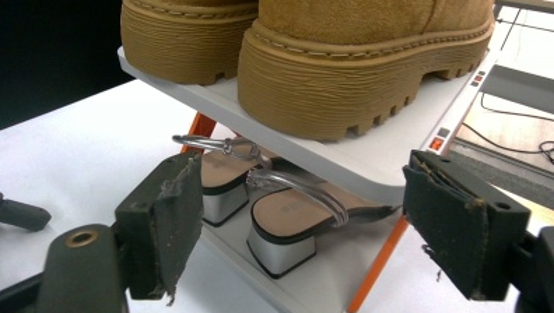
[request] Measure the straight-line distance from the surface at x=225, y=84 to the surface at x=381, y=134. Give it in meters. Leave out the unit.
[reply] 0.104
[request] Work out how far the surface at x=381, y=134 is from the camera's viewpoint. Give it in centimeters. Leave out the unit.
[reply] 16.3
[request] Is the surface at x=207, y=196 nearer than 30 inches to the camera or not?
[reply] Yep.
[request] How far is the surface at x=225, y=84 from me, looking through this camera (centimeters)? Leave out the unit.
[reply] 20.2
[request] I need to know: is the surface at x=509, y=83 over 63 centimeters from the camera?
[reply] Yep.
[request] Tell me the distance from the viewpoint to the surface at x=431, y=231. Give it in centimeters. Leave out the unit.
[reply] 8.4
